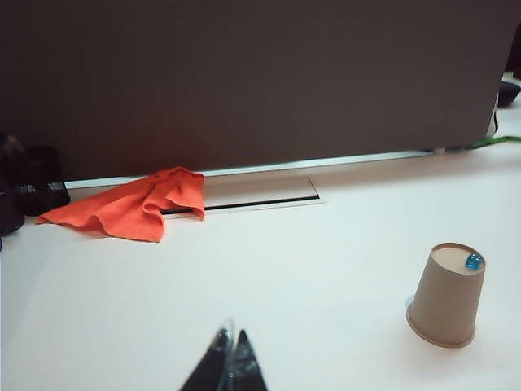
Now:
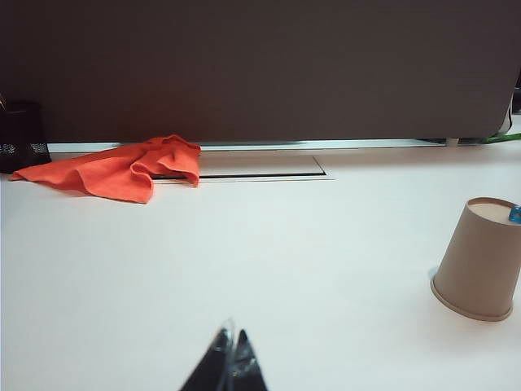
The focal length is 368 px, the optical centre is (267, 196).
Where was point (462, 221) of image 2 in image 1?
[428, 267]
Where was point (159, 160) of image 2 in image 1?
[167, 196]
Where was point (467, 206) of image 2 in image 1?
[431, 254]
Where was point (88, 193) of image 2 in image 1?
[107, 234]
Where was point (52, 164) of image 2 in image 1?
[72, 206]
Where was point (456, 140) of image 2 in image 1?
[443, 149]
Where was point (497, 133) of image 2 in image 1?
[483, 139]
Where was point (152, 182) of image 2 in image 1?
[162, 218]
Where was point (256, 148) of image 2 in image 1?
[254, 170]
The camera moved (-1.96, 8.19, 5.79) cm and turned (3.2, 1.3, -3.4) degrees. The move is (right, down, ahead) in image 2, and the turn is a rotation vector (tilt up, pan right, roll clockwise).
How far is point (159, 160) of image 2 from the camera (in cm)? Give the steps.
Match in image 1: (167, 196)
Lens distortion: small
Corrected for the turn = (167, 196) rotated by (-3.2, -1.3, 3.4) degrees = (157, 210)
Shift in y = 210 − 160 = 50 px
Pixels from centre = 210 − 196 = 14 px
Depth = (focal length × move down − pixels from centre × move ahead) ÷ shift = (368 × 8.19 − 14 × 5.79) ÷ 50 = (3013.92 − 81.06) ÷ 50 = 2932.86 ÷ 50 = 58.7 cm
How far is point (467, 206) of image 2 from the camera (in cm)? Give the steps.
Match in image 1: (431, 254)
Lens distortion: small
Corrected for the turn = (431, 254) rotated by (-3.2, -1.3, 3.4) degrees = (419, 284)
Shift in y = 284 − 206 = 78 px
Pixels from centre = 284 − 196 = 88 px
Depth = (focal length × move down − pixels from centre × move ahead) ÷ shift = (368 × 8.19 − 88 × 5.79) ÷ 78 = (3013.92 − 509.52) ÷ 78 = 2504.4 ÷ 78 = 32.1 cm
